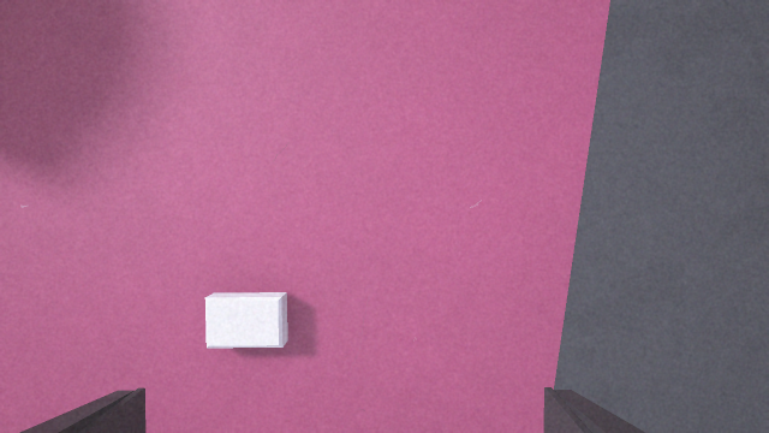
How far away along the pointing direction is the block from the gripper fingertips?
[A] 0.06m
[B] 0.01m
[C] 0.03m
A
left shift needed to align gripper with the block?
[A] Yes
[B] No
A
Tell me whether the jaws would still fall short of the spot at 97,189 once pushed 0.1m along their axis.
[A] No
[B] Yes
A
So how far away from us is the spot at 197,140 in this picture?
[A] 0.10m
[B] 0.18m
B
